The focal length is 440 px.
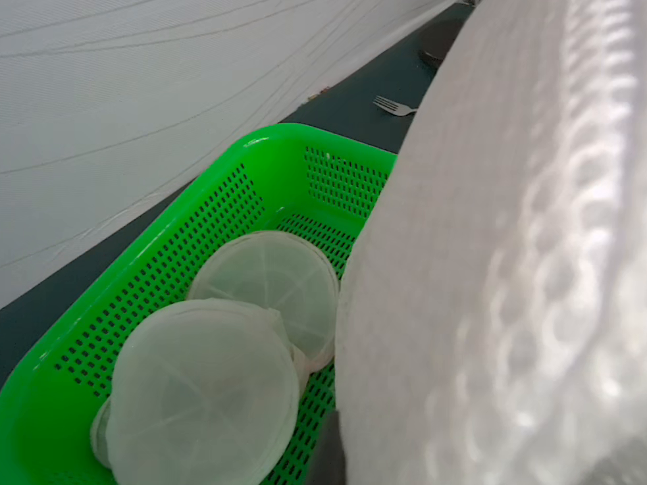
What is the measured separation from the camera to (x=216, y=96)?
58.8cm

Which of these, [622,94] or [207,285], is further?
[207,285]

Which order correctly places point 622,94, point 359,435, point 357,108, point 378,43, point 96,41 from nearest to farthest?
1. point 622,94
2. point 359,435
3. point 96,41
4. point 357,108
5. point 378,43

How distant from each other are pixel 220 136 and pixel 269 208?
16.2 centimetres

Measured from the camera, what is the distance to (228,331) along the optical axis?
0.378 m

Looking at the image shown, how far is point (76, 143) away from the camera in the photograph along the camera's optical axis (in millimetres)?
500

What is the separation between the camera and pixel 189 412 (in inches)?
14.77

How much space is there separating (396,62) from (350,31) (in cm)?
8.9

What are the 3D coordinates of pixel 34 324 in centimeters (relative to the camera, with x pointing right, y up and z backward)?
(-30.9, -7.8, -52.2)

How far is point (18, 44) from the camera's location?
0.415 metres

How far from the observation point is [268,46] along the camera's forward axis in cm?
59.8

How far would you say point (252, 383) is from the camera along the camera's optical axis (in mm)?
372

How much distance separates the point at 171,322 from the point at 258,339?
0.072m

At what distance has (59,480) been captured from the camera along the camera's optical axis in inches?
14.25

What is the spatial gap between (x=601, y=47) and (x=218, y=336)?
1.172 ft

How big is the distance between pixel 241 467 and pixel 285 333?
0.320 feet

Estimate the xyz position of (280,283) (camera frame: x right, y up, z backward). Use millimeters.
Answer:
(-41, -36, -463)

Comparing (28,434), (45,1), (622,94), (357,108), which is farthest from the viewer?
(357,108)

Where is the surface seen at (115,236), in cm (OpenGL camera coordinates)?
(-25.6, 1.1, -58.2)

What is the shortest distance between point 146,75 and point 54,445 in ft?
1.150

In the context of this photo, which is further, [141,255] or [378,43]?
[378,43]

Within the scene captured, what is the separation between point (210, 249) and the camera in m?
0.479

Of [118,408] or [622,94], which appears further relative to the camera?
[118,408]
